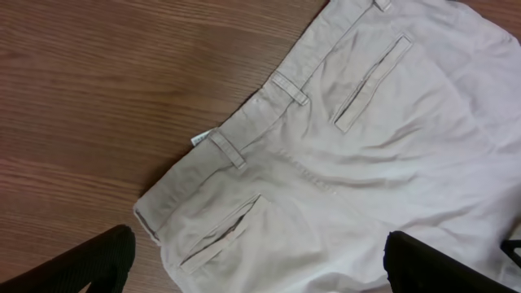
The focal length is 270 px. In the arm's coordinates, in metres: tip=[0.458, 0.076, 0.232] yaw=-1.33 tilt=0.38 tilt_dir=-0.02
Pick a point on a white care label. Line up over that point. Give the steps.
White care label: pixel (198, 138)
Spot straight below the gripper: (241, 157)
Error right in the picture: about -0.052 m
Error up in the picture: about 0.023 m
Picture right, in the arm's axes = (cos(yaw), sin(yaw)) = (cos(-1.33), sin(-1.33)) = (0.238, -0.971)
Picture up, in the arm's axes = (-sin(yaw), cos(yaw)) = (0.971, 0.238)
Move = error right * picture right + error up * picture up = -0.052 * (0.238, -0.971) + 0.023 * (0.971, 0.238) = (0.010, 0.056) m
New position = tip + move = (0.458, 0.076) + (0.010, 0.056) = (0.468, 0.132) m
Length of the move = sqrt(0.010^2 + 0.056^2) = 0.057 m
Already lined up (within 0.02 m)? 0.057 >= 0.02, so no
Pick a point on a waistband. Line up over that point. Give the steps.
Waistband: pixel (216, 154)
Spot straight below the gripper: (241, 157)
Error right in the picture: about -0.031 m
Error up in the picture: about 0.004 m
Picture right, in the arm's axes = (cos(yaw), sin(yaw)) = (cos(-1.33), sin(-1.33)) = (0.238, -0.971)
Picture up, in the arm's axes = (-sin(yaw), cos(yaw)) = (0.971, 0.238)
Move = error right * picture right + error up * picture up = -0.031 * (0.238, -0.971) + 0.004 * (0.971, 0.238) = (-0.003, 0.031) m
New position = tip + move = (0.458, 0.076) + (-0.003, 0.031) = (0.455, 0.107) m
Length of the move = sqrt((-0.003)^2 + 0.031^2) = 0.031 m
Already lined up (within 0.02 m)? 0.031 >= 0.02, so no
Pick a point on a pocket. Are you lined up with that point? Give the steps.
Pocket: pixel (355, 104)
Spot straight below the gripper: (241, 157)
Error right in the picture: about 0.145 m
Error up in the picture: about 0.067 m
Picture right, in the arm's axes = (cos(yaw), sin(yaw)) = (cos(-1.33), sin(-1.33)) = (0.238, -0.971)
Picture up, in the arm's axes = (-sin(yaw), cos(yaw)) = (0.971, 0.238)
Move = error right * picture right + error up * picture up = 0.145 * (0.238, -0.971) + 0.067 * (0.971, 0.238) = (0.100, -0.125) m
New position = tip + move = (0.458, 0.076) + (0.100, -0.125) = (0.558, -0.049) m
Length of the move = sqrt(0.100^2 + (-0.125)^2) = 0.160 m
Lined up (within 0.02 m)? 0.160 >= 0.02, so no
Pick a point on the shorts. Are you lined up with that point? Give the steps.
Shorts: pixel (366, 150)
Spot straight below the gripper: (241, 157)
Error right in the picture: about 0.164 m
Error up in the picture: about 0.009 m
Picture right, in the arm's axes = (cos(yaw), sin(yaw)) = (cos(-1.33), sin(-1.33)) = (0.238, -0.971)
Picture up, in the arm's axes = (-sin(yaw), cos(yaw)) = (0.971, 0.238)
Move = error right * picture right + error up * picture up = 0.164 * (0.238, -0.971) + 0.009 * (0.971, 0.238) = (0.048, -0.157) m
New position = tip + move = (0.458, 0.076) + (0.048, -0.157) = (0.506, -0.081) m
Length of the move = sqrt(0.048^2 + (-0.157)^2) = 0.164 m
Lined up (within 0.02 m)? 0.164 >= 0.02, so no
